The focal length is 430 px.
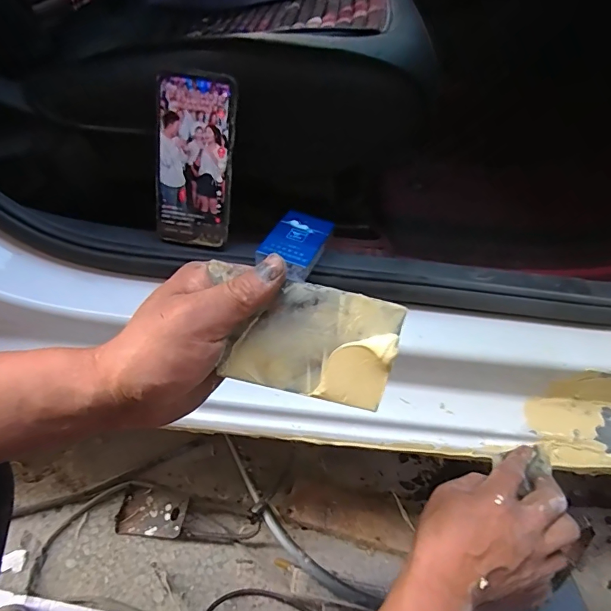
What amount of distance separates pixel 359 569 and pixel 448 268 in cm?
45.3

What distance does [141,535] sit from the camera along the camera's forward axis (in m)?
0.613

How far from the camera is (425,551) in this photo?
366 millimetres

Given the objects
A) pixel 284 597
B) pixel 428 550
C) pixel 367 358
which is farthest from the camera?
pixel 284 597

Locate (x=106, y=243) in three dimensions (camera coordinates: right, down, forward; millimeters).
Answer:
(-210, -65, 456)

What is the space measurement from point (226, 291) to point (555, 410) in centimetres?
40.9

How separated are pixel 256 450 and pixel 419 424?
0.353 metres

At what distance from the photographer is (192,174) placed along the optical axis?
44.3 centimetres

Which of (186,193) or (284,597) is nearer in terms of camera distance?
(186,193)

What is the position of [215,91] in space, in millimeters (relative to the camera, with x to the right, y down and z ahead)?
(-84, -197, 414)

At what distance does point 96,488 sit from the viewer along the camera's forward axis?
0.648 metres

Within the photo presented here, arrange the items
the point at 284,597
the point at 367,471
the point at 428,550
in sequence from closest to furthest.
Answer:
the point at 428,550 < the point at 284,597 < the point at 367,471

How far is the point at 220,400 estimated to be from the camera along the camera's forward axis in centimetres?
44.0

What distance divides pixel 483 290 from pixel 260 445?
445mm

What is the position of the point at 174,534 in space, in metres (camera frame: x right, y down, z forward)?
(-0.189, 0.330, 0.600)

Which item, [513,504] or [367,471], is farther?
[367,471]

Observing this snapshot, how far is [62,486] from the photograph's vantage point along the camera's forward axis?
0.651 m

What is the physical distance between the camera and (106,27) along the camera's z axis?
2.133 feet

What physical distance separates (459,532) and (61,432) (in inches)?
12.80

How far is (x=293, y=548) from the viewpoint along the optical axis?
22.78 inches

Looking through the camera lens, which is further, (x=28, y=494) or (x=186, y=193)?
(x=28, y=494)

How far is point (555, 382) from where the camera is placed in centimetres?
47.5

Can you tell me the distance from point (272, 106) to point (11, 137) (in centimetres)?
28.2
